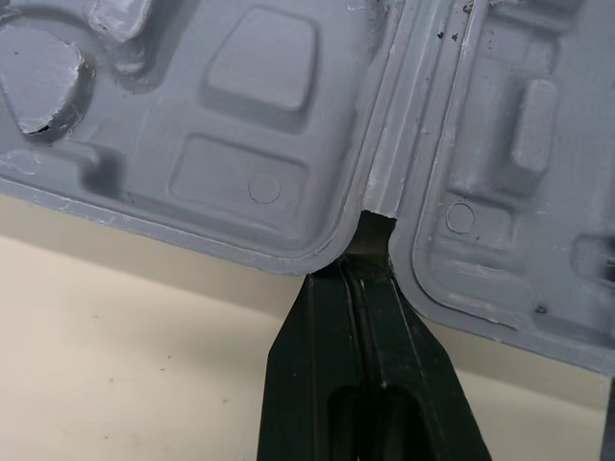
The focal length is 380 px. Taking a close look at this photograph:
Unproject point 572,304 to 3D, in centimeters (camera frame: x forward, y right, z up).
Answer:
(9.5, 6.6, -1.9)

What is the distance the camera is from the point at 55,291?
9.7cm

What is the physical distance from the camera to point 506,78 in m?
0.10

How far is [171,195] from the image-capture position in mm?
95

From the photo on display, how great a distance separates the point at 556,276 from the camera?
96 millimetres

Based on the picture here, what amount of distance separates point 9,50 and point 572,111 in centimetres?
14.9

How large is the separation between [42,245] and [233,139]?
0.06 m

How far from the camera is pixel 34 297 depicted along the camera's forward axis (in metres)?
0.10

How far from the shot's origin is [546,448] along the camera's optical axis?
0.318 feet

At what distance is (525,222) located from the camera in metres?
0.10

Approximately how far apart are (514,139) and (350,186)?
0.05 m

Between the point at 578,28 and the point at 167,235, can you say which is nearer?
the point at 167,235

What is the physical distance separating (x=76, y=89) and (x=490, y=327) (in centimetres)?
11.3

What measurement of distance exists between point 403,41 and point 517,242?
58mm

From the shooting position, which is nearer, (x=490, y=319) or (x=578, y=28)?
(x=490, y=319)

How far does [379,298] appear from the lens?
0.249ft

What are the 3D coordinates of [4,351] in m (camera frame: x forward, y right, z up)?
(0.095, -0.077, -0.030)

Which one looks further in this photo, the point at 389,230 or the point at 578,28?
the point at 578,28

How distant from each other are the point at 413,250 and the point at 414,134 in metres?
0.03

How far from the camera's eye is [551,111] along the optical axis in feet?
0.33

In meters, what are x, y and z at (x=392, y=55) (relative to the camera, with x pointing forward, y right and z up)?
(0.091, 0.020, 0.043)
